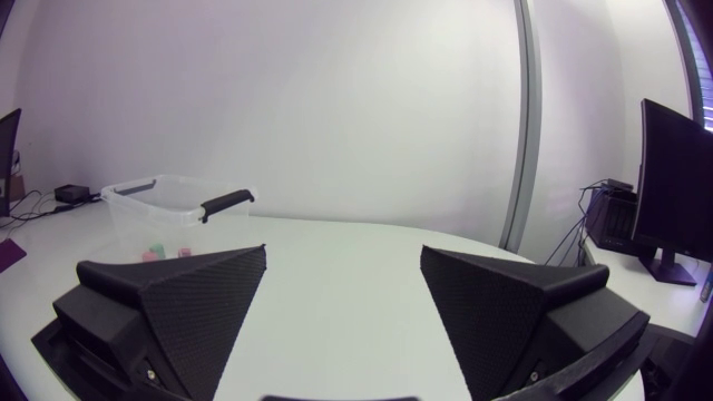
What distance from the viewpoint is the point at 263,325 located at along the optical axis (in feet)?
1.06

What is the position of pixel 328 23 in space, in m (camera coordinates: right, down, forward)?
(-0.059, -0.524, 0.688)

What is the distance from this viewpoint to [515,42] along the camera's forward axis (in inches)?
28.36

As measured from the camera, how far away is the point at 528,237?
0.89m

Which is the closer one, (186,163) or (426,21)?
(426,21)

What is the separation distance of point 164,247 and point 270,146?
1.754ft

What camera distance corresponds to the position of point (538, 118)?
538mm

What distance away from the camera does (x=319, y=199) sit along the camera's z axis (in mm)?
817

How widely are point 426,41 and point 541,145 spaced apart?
0.63m

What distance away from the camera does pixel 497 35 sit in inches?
28.08

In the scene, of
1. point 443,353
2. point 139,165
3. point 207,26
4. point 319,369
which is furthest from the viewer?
point 139,165

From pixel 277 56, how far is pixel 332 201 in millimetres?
503

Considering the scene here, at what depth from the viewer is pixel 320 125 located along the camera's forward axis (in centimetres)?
76.4

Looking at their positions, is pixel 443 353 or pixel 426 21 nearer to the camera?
pixel 443 353

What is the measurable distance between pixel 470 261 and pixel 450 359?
31.0 cm

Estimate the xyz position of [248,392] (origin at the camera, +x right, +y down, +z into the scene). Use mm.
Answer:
(-110, 232, 200)

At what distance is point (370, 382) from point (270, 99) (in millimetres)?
761

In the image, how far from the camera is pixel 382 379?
0.24 meters

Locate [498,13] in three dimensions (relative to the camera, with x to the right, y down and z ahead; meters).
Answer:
(0.602, -0.688, 0.690)

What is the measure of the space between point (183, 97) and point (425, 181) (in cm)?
88.6

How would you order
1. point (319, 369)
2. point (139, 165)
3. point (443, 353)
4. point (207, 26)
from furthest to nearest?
point (139, 165)
point (207, 26)
point (443, 353)
point (319, 369)

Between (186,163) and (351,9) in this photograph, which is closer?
(351,9)

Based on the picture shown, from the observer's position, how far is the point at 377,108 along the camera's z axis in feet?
2.50
